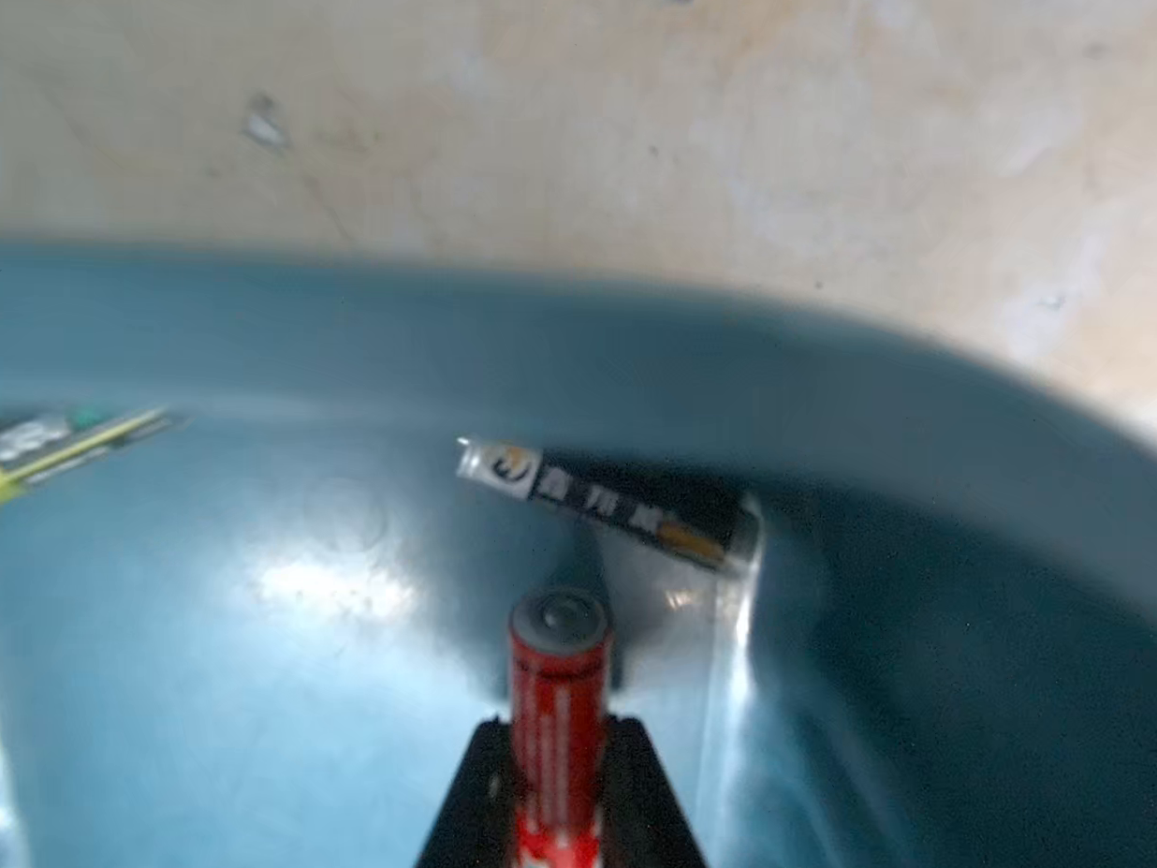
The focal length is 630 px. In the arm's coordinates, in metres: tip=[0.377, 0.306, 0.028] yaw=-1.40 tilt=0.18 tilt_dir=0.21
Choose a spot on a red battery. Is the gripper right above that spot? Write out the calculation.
Red battery: at (561, 665)
Spot straight below the gripper: (561, 764)
Gap right in the image ≈ -0.001 m
Gap up in the image ≈ 0.025 m
Image right, in the arm's axes = (cos(yaw), sin(yaw)) = (cos(-1.40), sin(-1.40)) = (0.170, -0.985)
Image up, in the arm's axes = (-sin(yaw), cos(yaw)) = (0.985, 0.170)
Move = gap right * image right + gap up * image up = -0.001 * (0.170, -0.985) + 0.025 * (0.985, 0.170) = (0.024, 0.005) m
Target = tip + move = (0.377, 0.306) + (0.024, 0.005) = (0.401, 0.311) m
Distance to move = sqrt(0.024^2 + 0.005^2) = 0.025 m
Lined up (within 0.02 m)? 0.025 >= 0.02, so no
